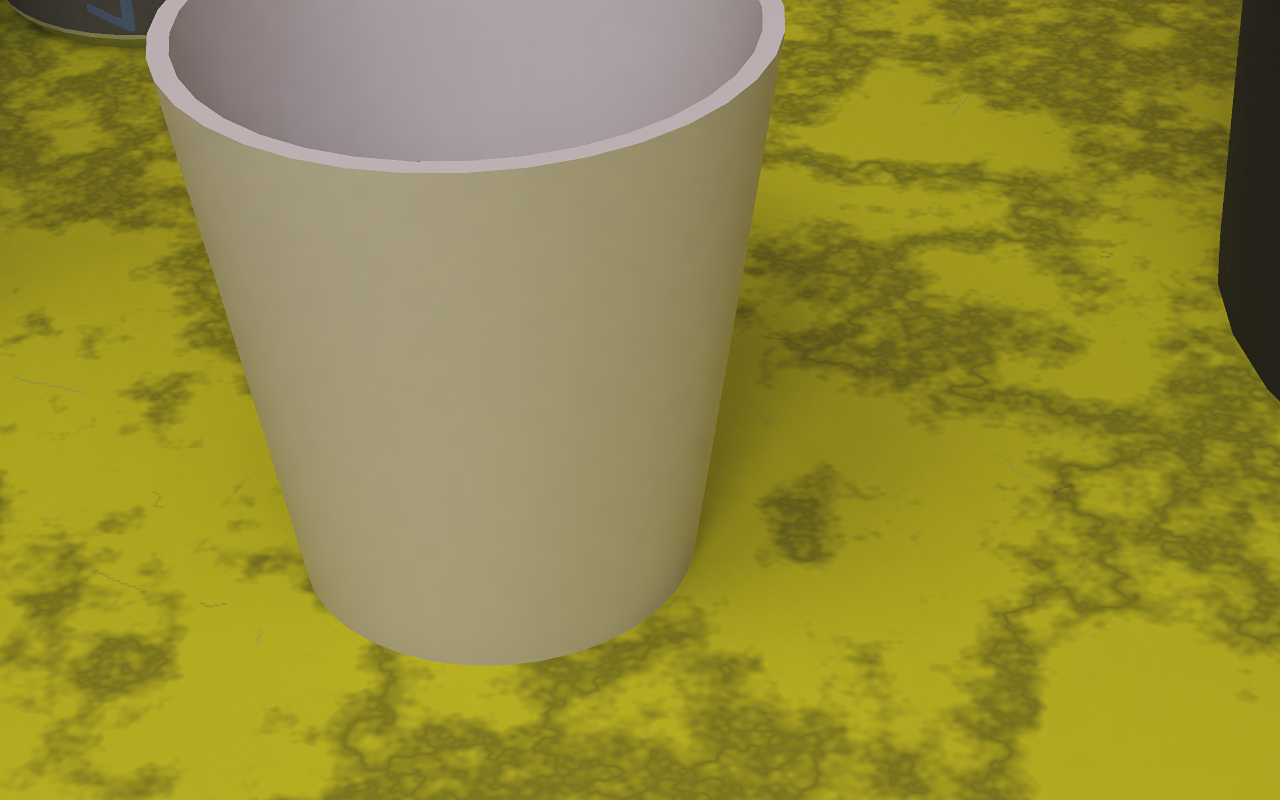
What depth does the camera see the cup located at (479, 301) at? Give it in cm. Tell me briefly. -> From where the picture was taken, the cup located at (479, 301) is about 31.2 cm away.
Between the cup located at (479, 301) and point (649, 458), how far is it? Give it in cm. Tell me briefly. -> A straight line from point (649, 458) to the cup located at (479, 301) would be 4.3 cm long.
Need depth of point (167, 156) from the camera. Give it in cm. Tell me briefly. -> Point (167, 156) appears at a camera distance of 48.9 cm.
